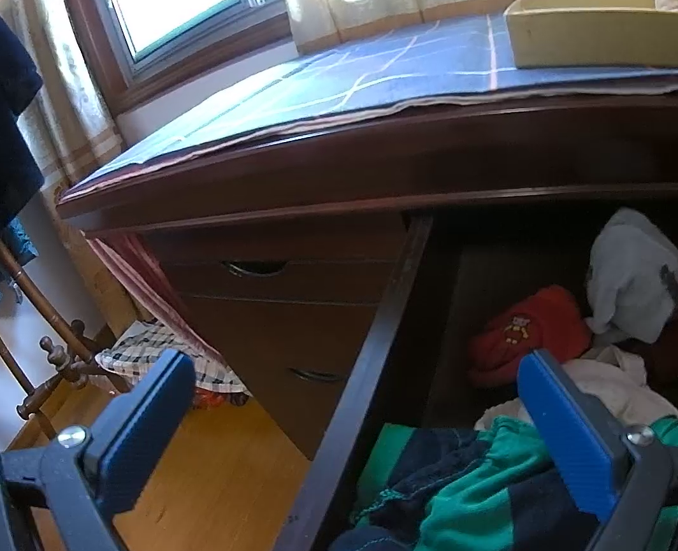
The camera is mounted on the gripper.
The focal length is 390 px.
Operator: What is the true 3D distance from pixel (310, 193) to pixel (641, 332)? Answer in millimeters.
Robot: ~198 mm
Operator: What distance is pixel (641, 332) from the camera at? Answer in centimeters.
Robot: ~15.4 cm
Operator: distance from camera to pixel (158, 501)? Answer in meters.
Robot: ~0.808 m
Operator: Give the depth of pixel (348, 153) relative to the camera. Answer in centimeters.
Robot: ~18.7 cm
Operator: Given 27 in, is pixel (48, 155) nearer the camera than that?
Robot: No
